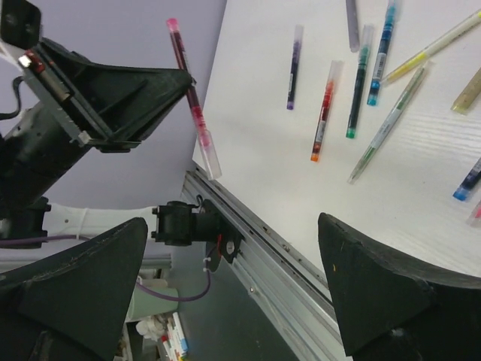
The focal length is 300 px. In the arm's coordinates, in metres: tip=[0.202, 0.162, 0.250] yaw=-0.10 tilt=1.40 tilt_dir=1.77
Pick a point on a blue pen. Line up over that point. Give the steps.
Blue pen: at (389, 22)
Where the gripper would land: (459, 247)
Offset right in the picture ≈ -0.001 m
Offset up in the picture ≈ 0.253 m
Picture right, in the arm's axes = (cos(yaw), sin(yaw)) = (cos(-0.10), sin(-0.10)) = (0.995, -0.100)
Picture up, in the arm's axes = (-sin(yaw), cos(yaw)) = (0.100, 0.995)
Move = offset right · picture right + offset up · picture up = -0.001 · (0.995, -0.100) + 0.253 · (0.100, 0.995) = (0.024, 0.252) m
Target = tip + move = (0.202, 0.162) + (0.024, 0.252) = (0.226, 0.414) m
Distance to move = √(0.024² + 0.252²) = 0.253 m
Lined up before the move (within 0.02 m)? 0.253 ≥ 0.02, so no
